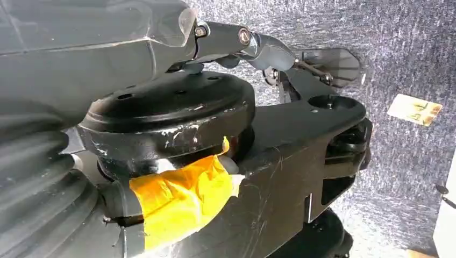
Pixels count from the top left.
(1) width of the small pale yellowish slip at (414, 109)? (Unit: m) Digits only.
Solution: 0.058
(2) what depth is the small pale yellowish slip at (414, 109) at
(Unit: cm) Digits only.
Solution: 56.0
